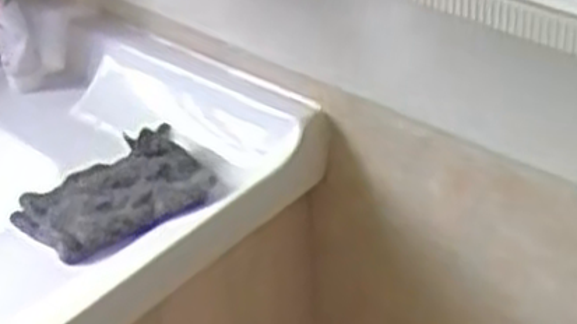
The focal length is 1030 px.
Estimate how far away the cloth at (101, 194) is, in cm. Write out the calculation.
Opposite edges: (30, 238), (194, 156)
Real size ≈ 14.8 cm
Size in the image = √((194 − 30)² + (238 − 156)²) = 183 px
Distance from the camera = focal length × real size / size in the image = 1030 × 14.8 / 183 = 83.3 cm
